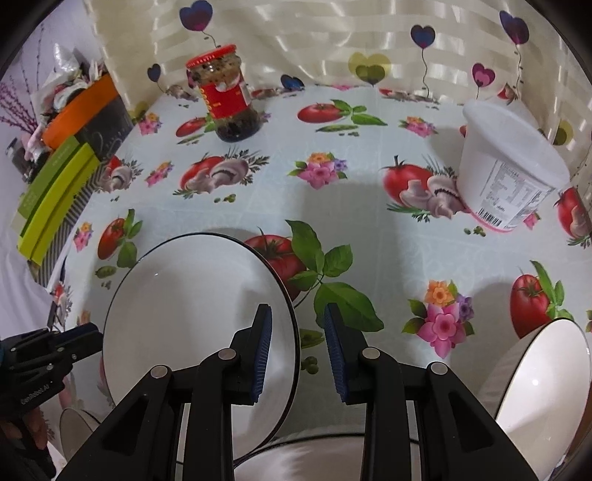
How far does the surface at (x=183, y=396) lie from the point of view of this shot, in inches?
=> 2.5 inches.
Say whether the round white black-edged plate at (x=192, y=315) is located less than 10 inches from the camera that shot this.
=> Yes.
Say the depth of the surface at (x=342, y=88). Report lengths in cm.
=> 32.1 centimeters.
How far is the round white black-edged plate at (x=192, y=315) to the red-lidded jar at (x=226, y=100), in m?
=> 0.245 meters.
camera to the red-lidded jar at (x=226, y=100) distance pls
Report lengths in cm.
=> 22.7 centimeters.
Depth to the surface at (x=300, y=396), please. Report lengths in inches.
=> 5.0 inches.
